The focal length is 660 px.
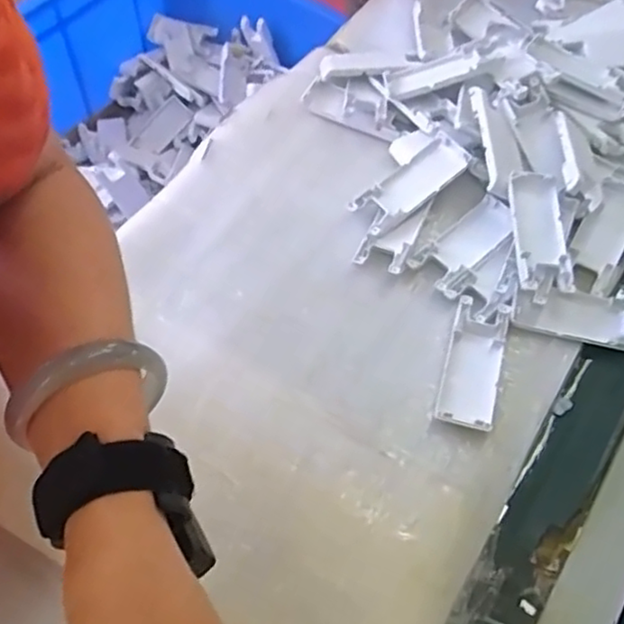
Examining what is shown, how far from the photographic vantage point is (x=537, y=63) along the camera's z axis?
57.8 centimetres

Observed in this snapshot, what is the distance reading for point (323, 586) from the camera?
398mm

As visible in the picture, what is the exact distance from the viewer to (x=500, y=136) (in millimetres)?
563

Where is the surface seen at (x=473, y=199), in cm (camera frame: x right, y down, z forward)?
(13.9, -9.6, 56.7)

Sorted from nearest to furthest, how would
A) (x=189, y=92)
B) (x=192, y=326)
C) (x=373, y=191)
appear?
(x=192, y=326) → (x=373, y=191) → (x=189, y=92)

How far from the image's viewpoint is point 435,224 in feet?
1.801

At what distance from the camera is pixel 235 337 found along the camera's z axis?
485 mm

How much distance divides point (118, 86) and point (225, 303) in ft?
1.882

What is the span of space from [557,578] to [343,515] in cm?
14.4

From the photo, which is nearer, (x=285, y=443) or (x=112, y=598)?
(x=112, y=598)

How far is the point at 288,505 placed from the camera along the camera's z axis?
42.0 centimetres

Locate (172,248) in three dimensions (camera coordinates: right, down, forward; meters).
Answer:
(-0.110, -0.050, 0.526)

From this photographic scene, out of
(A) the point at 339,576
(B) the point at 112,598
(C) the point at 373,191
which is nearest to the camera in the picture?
(B) the point at 112,598

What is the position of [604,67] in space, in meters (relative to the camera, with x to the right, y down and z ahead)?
(0.274, -0.229, 0.618)

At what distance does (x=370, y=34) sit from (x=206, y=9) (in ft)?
1.117

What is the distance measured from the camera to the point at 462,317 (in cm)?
50.0

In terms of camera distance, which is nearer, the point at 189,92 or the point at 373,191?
the point at 373,191

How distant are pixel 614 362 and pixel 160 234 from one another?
1.204ft

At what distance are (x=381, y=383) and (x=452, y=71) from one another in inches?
11.98

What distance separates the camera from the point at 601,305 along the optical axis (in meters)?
0.510

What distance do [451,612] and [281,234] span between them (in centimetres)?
30.7

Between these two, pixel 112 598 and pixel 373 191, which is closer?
pixel 112 598

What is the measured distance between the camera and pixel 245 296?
0.505 m
